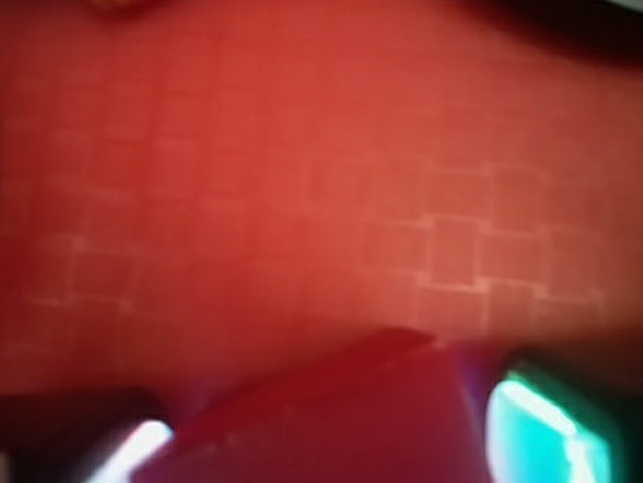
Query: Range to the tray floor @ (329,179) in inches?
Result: 2.6
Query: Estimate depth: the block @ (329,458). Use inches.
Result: 1.7
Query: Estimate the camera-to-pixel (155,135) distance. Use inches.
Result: 2.7
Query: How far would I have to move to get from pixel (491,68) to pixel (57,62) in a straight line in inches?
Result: 2.5
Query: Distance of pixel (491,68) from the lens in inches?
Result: 2.7
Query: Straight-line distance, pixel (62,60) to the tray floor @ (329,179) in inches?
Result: 1.7
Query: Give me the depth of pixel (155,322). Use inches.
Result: 2.5
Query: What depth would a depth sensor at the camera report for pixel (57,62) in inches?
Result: 2.7
